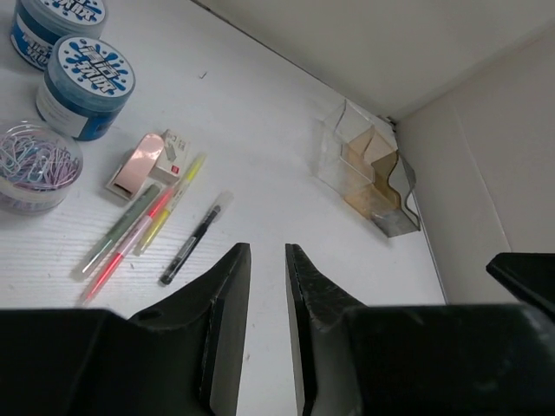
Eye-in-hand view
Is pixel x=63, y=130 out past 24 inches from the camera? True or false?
False.
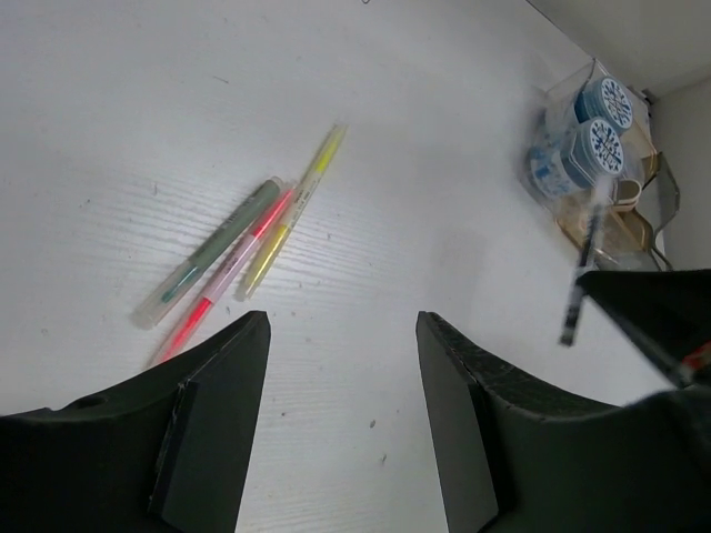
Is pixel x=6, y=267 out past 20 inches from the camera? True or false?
False.
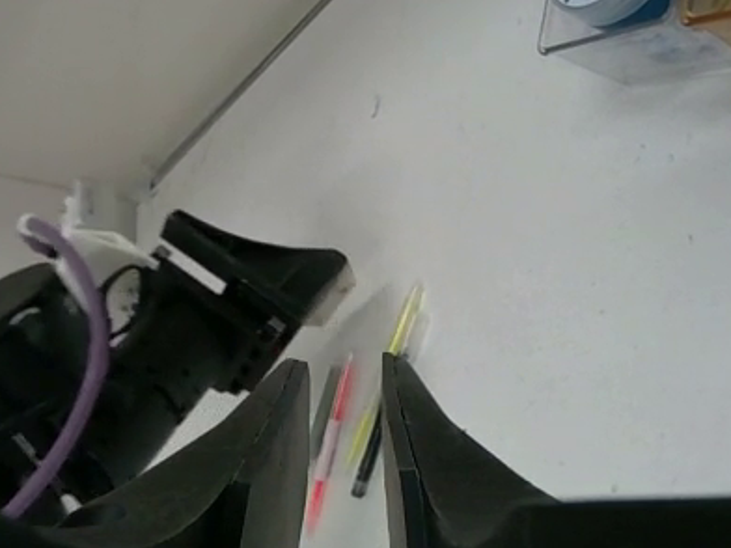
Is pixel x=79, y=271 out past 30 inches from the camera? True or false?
False.
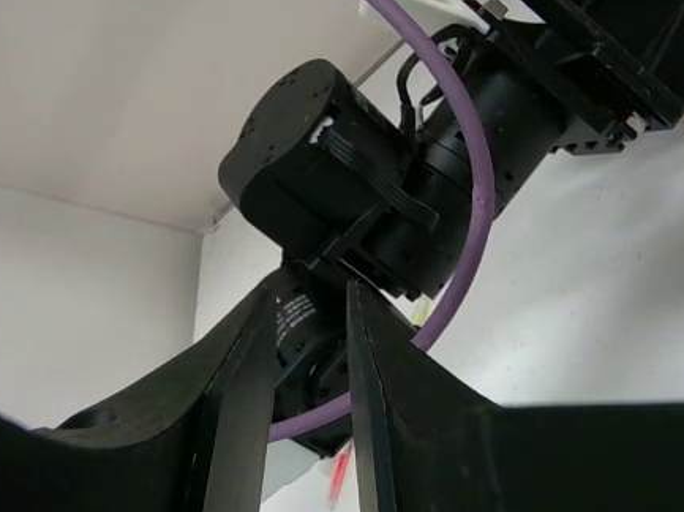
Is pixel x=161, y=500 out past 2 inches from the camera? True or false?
True.
